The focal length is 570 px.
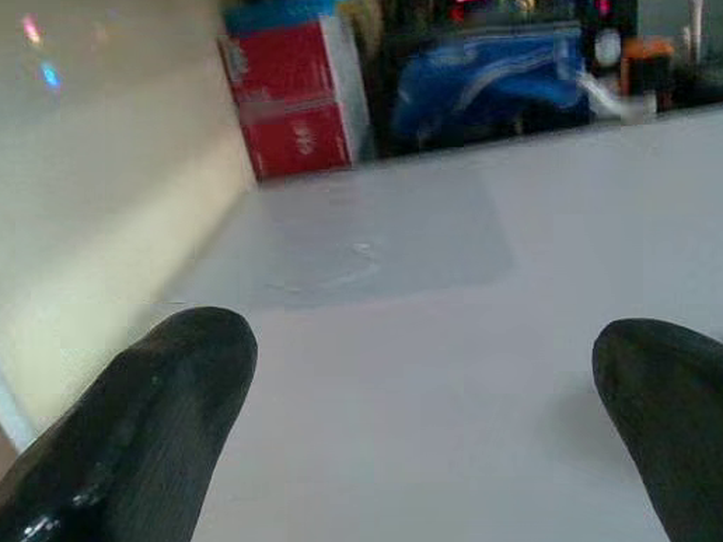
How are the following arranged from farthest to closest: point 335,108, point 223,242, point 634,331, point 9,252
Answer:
point 335,108 > point 223,242 > point 9,252 > point 634,331

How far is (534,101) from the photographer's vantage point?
2.725 ft

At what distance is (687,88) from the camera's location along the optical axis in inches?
32.65

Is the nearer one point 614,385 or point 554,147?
point 614,385

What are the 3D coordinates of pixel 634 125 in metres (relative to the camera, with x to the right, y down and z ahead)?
(0.368, -0.196, 0.761)

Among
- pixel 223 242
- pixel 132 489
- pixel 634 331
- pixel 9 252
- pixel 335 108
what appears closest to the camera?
pixel 132 489

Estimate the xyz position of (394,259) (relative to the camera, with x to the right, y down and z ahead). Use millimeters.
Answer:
(30, -10, 509)

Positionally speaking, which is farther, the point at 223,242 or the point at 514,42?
the point at 514,42

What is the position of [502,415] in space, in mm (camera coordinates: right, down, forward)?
(77, 79, 309)

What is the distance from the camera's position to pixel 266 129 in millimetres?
841

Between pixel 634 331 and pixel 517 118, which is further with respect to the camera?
pixel 517 118

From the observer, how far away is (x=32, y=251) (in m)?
0.373

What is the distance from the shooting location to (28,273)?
1.205 feet

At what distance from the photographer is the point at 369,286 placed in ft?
1.557

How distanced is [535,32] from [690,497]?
867 millimetres

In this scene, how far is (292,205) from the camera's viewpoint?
75.2 cm

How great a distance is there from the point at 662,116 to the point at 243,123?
59.8 cm

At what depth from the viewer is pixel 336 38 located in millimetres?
834

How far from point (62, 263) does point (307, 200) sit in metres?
0.387

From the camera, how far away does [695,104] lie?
82.8 centimetres

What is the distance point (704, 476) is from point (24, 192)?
0.408 meters

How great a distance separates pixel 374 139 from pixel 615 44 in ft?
1.421

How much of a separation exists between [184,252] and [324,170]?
1.080 ft
